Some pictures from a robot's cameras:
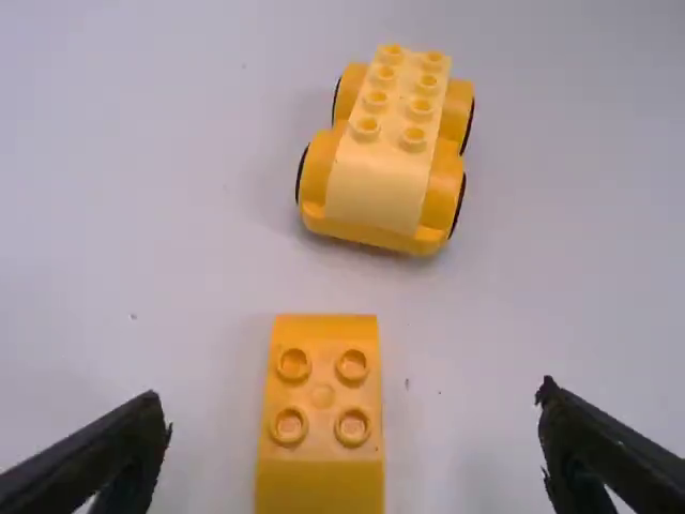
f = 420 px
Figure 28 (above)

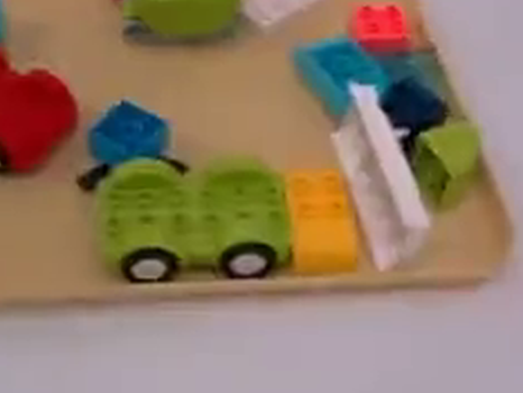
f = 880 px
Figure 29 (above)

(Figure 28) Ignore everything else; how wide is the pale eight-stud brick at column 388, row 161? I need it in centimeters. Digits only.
3.1
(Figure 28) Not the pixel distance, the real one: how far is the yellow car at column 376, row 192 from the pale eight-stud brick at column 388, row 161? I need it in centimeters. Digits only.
1.1
